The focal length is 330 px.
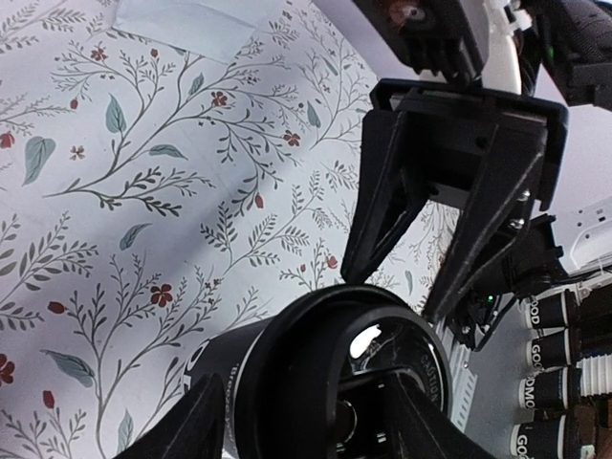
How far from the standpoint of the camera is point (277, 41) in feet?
1.08

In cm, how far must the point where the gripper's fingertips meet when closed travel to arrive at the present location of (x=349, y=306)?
3.1

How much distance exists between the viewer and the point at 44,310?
5.07 inches

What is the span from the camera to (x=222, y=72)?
261 mm

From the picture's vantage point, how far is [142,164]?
0.19 meters

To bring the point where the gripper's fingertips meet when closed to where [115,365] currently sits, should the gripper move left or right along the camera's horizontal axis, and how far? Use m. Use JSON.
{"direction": "left", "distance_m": 0.102}

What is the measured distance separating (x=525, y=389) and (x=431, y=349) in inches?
23.21

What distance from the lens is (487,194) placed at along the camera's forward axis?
0.11 m

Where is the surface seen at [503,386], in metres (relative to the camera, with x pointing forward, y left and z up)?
(0.431, -0.337, -0.273)

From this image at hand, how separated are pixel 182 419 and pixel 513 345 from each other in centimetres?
64.6

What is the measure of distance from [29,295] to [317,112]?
300 mm

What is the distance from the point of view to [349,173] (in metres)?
0.33

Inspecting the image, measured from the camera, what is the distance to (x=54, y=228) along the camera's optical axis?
145 millimetres

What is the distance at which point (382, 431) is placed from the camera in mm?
82

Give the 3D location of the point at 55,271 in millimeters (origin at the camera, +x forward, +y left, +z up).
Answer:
(139, 133, -25)

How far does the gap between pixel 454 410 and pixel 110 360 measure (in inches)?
14.47

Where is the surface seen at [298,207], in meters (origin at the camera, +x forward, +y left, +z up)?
(0.267, 0.004, 0.014)

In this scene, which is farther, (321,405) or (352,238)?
(352,238)

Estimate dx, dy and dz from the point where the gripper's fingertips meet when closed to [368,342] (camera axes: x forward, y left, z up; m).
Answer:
(0.004, -0.020, 0.014)

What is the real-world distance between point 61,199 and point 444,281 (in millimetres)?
197

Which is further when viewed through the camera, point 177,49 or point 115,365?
point 177,49

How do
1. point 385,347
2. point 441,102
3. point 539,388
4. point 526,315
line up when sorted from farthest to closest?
point 526,315 > point 539,388 > point 441,102 > point 385,347

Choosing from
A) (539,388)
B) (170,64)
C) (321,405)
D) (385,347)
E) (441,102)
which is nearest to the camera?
(321,405)

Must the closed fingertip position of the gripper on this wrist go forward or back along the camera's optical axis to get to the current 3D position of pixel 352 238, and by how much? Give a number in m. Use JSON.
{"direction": "forward", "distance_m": 0.046}

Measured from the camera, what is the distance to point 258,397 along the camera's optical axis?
7.9 centimetres

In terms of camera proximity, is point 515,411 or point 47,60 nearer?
point 47,60

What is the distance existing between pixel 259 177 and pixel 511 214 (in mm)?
181
